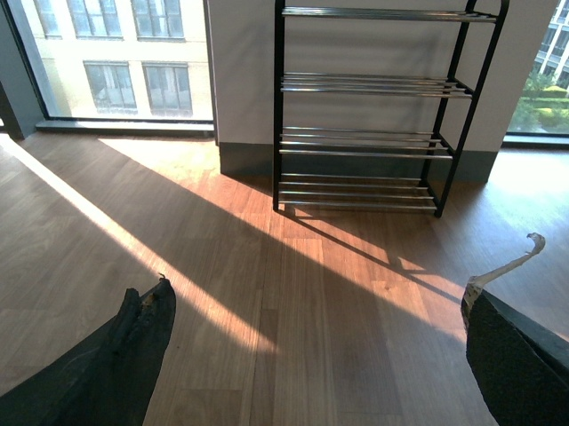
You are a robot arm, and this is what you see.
How far into the scene is pixel 97,325, counting from the camera? Give it in cm. Answer in JSON. -> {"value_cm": 68.2}
What is the distance between the camera and pixel 469,342? Give it in cm. Answer in JSON. -> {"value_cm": 9.1}
Compute the depth difference, pixel 36,102 minus pixel 508,241. Give it in cm. Answer in JSON. -> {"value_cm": 60.0}
From the camera, how far is pixel 136,345? Give it in cm. Answer in JSON. -> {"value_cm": 7.8}
Does pixel 153,107 appear deeper in the image than pixel 175,359? Answer in JSON. -> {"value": true}
